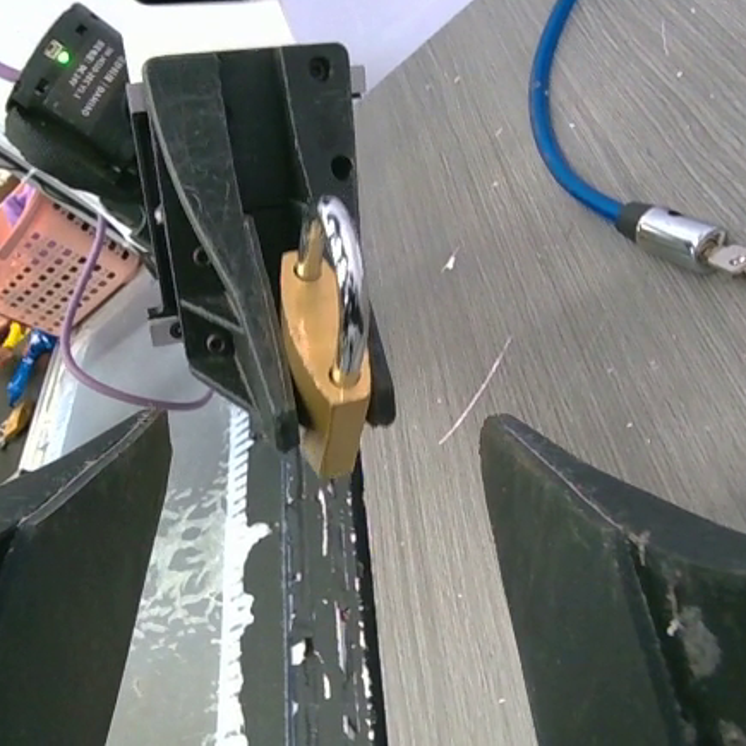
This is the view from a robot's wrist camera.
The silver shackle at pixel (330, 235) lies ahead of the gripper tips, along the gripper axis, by three centimetres.
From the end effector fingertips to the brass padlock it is two centimetres.
